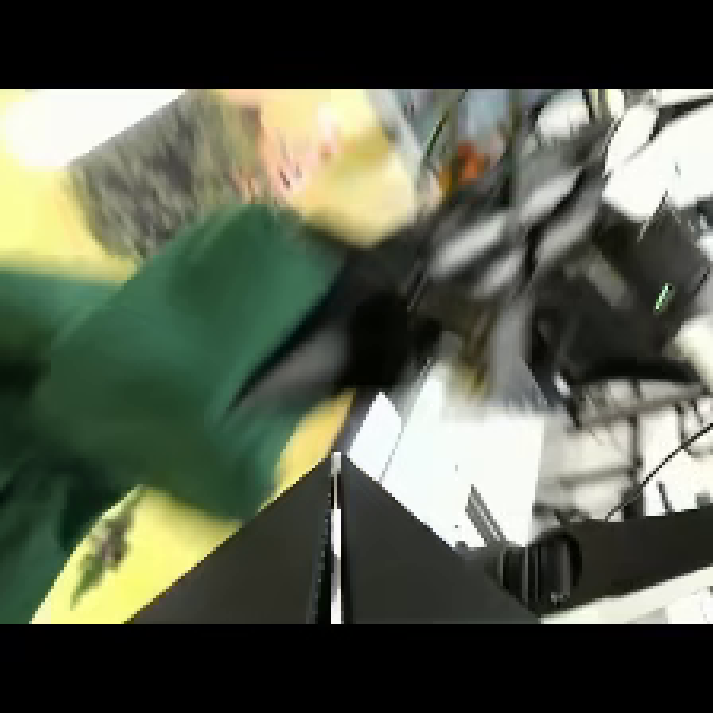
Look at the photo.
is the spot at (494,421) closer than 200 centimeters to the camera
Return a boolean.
true

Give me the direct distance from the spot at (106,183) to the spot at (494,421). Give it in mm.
It's about 667 millimeters.

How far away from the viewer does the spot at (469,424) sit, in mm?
Roughly 1014 millimeters from the viewpoint.

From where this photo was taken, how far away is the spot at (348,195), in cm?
I'd estimate 90.7 centimeters.

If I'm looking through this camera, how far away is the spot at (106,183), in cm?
Around 60.3 centimeters.

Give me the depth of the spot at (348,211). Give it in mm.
898 millimeters from the camera.

